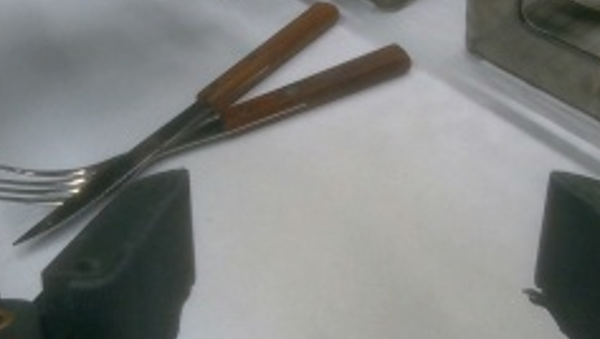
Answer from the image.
**I'd like the distance from the camera to the surface at column 434, row 145.
(a) 244 millimeters (b) 89 millimeters (c) 147 millimeters**
a

**Can you tell how far the surface at column 348, row 314 is from the camera?
(a) 198 millimeters (b) 399 millimeters**
a

**What's the depth to the surface at column 236, row 218?
(a) 352 millimeters (b) 236 millimeters**
b

**The surface at column 327, row 170 and the surface at column 31, row 158: how much farther off is the second one?
(a) 65 millimeters (b) 15 millimeters (c) 25 millimeters (d) 40 millimeters**
d

**What is the depth value of the surface at column 64, row 97?
(a) 692 millimeters (b) 1521 millimeters (c) 3344 millimeters (d) 315 millimeters**
d

